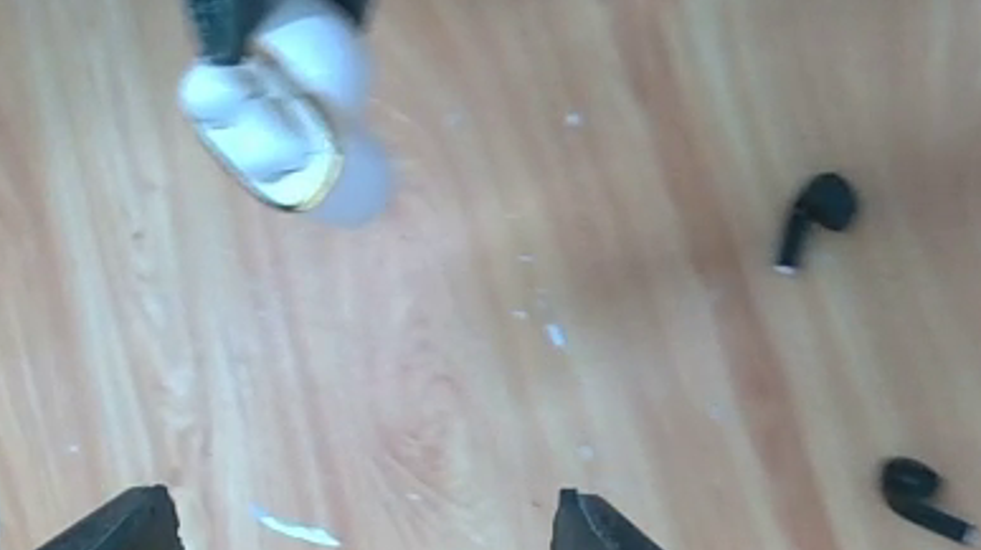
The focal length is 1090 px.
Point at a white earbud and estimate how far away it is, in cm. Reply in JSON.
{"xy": [275, 105], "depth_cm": 21.5}
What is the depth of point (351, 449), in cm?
36.0
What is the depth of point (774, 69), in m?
0.34
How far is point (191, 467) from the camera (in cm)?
37.4
